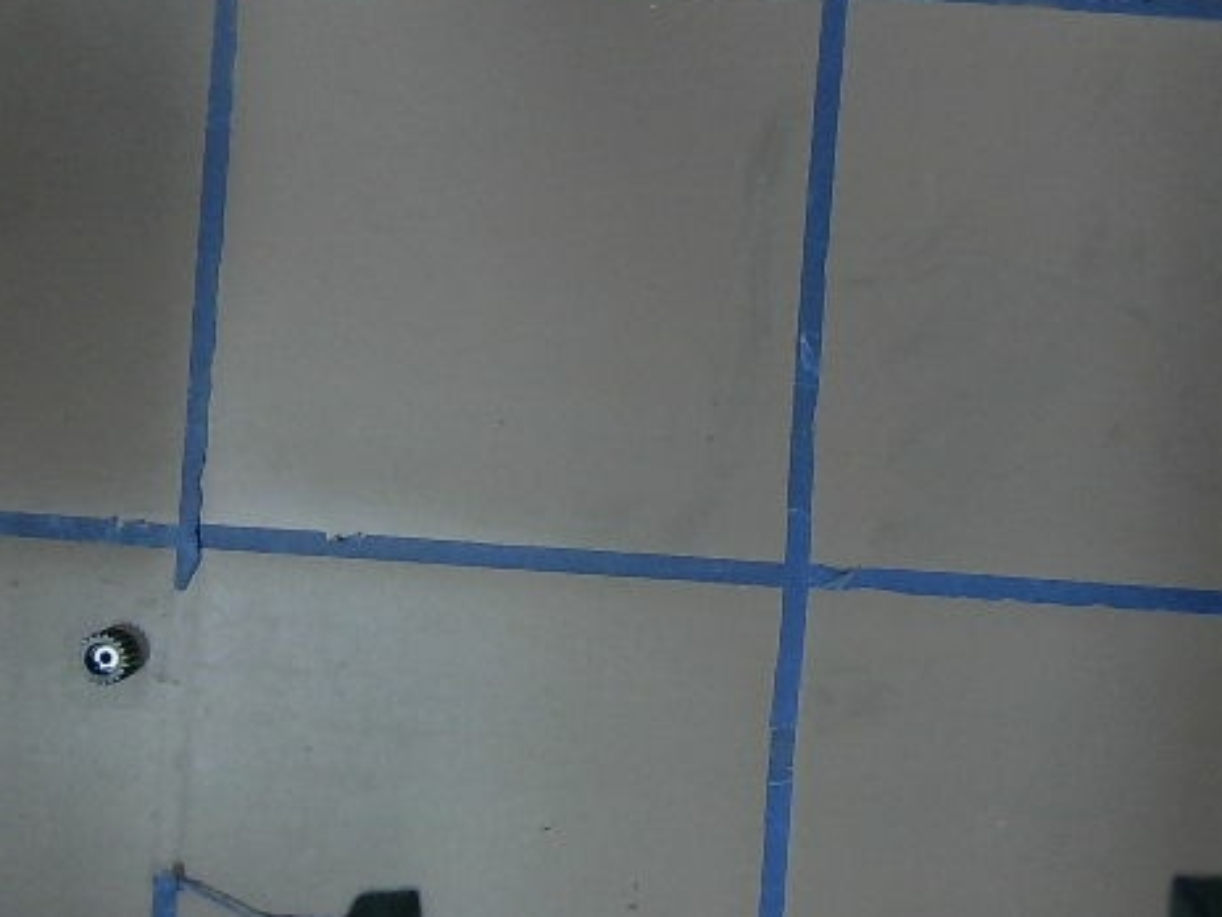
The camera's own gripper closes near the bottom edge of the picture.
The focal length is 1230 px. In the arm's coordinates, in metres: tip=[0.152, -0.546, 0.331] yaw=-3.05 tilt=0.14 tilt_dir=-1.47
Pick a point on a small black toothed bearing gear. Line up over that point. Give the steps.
Small black toothed bearing gear: pixel (117, 652)
Spot straight below the gripper: (733, 639)
Error right in the picture ≈ -0.246 m
Error up in the picture ≈ 0.001 m
Picture right, in the arm's axes = (cos(yaw), sin(yaw)) = (cos(-3.05), sin(-3.05)) = (-0.996, -0.091)
Picture up, in the arm's axes = (-sin(yaw), cos(yaw)) = (0.091, -0.996)
Move = error right × picture right + error up × picture up = -0.246 × (-0.996, -0.091) + 0.001 × (0.091, -0.996) = (0.245, 0.021) m
New position = tip + move = (0.152, -0.546) + (0.245, 0.021) = (0.397, -0.525) m
Distance to move = √(0.245² + 0.021²) = 0.246 m
Lined up before the move (within 0.02 m)? 0.246 ≥ 0.02, so no
